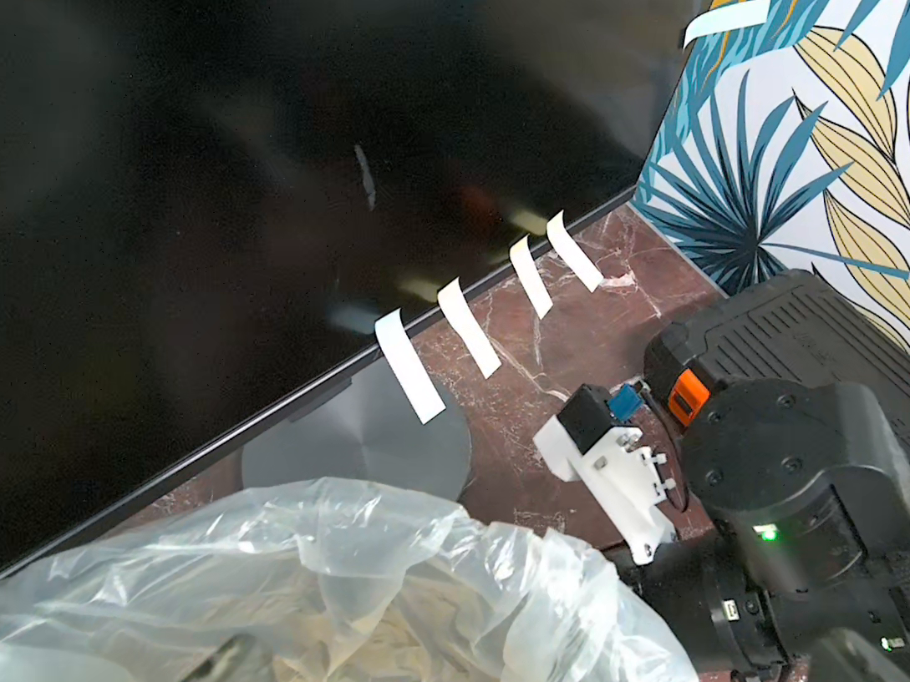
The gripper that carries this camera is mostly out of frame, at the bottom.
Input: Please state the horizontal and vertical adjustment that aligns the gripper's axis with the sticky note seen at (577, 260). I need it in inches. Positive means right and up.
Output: +1.3, -3.0
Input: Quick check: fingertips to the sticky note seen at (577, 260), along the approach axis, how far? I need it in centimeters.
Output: 40.1
